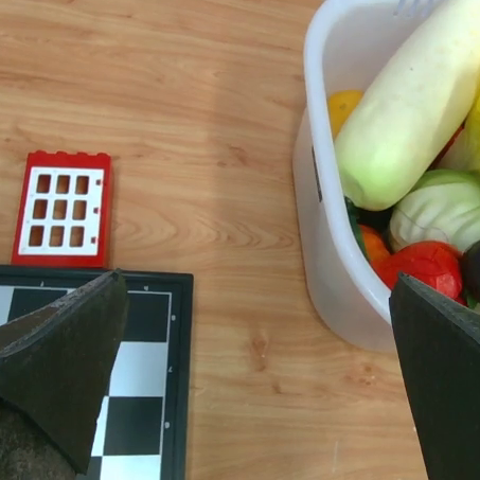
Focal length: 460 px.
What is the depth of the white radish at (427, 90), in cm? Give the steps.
Real size ~ 6.4 cm
Edges: (389, 61), (464, 119)
Size in pixels = sqrt((464 - 389)**2 + (119 - 61)**2) = 95 px
Depth = focal length * real size / size in pixels = 460 * 6.4 / 95 = 31.0 cm
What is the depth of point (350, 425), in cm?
35.5
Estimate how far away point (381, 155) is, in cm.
29.9
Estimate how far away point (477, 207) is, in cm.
30.2
